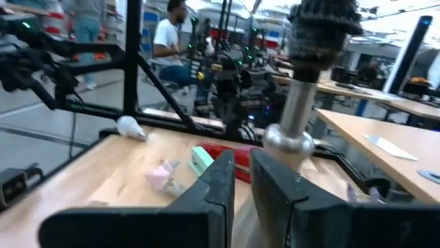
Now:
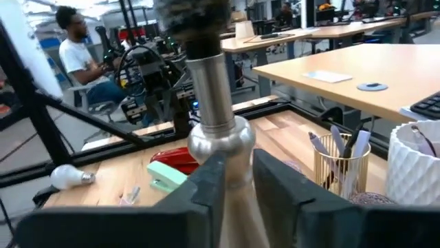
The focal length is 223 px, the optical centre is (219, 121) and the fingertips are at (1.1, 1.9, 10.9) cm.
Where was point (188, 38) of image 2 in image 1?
[298, 67]
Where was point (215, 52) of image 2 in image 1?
[314, 81]
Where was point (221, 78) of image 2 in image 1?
[308, 101]
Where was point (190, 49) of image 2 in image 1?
[297, 75]
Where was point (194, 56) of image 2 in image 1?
[297, 81]
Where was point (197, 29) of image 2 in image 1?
[307, 63]
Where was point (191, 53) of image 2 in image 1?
[297, 76]
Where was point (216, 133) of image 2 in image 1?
[287, 134]
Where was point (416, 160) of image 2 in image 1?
out of view
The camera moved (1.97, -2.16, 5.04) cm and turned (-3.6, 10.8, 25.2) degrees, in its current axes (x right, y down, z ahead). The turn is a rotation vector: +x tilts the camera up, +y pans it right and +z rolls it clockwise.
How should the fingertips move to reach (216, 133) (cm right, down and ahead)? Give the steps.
Match in image 1: (287, 134)
Lens distortion: small
Without the rotation = (287, 134) rotated by (3.6, -10.8, -25.2) degrees = (241, 100)
Parallax in y = 100 − 133 = -33 px
Pixels from centre = 100 − 121 = -21 px
Depth = (focal length × move down − pixels from centre × move ahead) ÷ parallax = (223 × (-2.16) − (-21) × 5.04) ÷ (-33) = (-481.68 − (-105.84)) ÷ (-33) = -375.84 ÷ (-33) = 11.4 cm
Right of the camera = (x − centre x) × depth ÷ focal length = (216 − 219) × 11.4 ÷ 223 = -0.2 cm
Down from the camera = (y − centre y) × depth ÷ focal length = (133 − 121) × 11.4 ÷ 223 = 0.6 cm
Offset = (right, down, depth) − fingertips = (-0.2, 0.6, 11.4) − (1.1, 1.9, 10.9) = (-1.3, -1.3, 0.5) cm
Between the fingers? maybe
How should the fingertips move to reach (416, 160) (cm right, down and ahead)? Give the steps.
Match in image 1: out of view, so can't triangulate
Depth by eye ≈ 25.7 cm
Right of the camera ≈ 23.1 cm
Down from the camera ≈ 4.5 cm
Offset = (right, down, depth) − fingertips = (23.1, 4.5, 25.7) − (1.1, 1.9, 10.9) = (22.0, 2.6, 14.8) cm
Between the fingers? no
